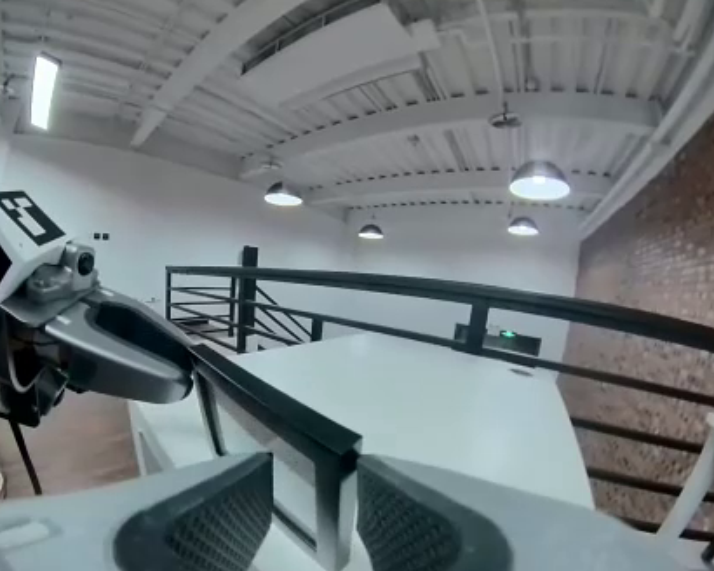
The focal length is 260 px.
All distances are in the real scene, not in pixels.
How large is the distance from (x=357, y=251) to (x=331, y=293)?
1.298 m

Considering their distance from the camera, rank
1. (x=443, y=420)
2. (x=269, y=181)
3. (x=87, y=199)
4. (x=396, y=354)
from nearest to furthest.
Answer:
(x=443, y=420), (x=396, y=354), (x=87, y=199), (x=269, y=181)

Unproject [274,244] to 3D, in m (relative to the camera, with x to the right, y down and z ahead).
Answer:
(-1.550, -0.803, 4.842)

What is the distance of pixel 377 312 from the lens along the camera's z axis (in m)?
5.883

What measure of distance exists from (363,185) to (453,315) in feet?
10.433

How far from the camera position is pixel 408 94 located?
258.5cm

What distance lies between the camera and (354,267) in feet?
21.367

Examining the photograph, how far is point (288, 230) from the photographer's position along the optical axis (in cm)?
509.0

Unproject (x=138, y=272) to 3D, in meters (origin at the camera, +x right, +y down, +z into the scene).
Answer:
(-2.961, -0.268, 2.890)

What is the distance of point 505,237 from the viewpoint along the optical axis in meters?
5.396

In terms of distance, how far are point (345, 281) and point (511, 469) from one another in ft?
3.293

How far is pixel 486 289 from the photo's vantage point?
0.903 m

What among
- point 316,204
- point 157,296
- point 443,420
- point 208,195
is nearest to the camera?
point 443,420

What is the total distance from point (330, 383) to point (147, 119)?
362.5cm

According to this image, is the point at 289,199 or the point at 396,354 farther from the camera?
the point at 289,199

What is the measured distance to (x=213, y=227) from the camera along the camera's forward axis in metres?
3.813

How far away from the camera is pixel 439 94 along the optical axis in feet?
8.283

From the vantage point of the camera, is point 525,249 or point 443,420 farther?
point 525,249

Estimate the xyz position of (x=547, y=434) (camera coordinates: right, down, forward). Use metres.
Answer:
(0.289, 0.206, 0.315)

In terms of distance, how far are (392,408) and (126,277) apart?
154.90 inches

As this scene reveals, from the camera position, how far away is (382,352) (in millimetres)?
707

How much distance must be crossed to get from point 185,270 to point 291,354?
2080 millimetres

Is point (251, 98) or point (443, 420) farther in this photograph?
point (251, 98)
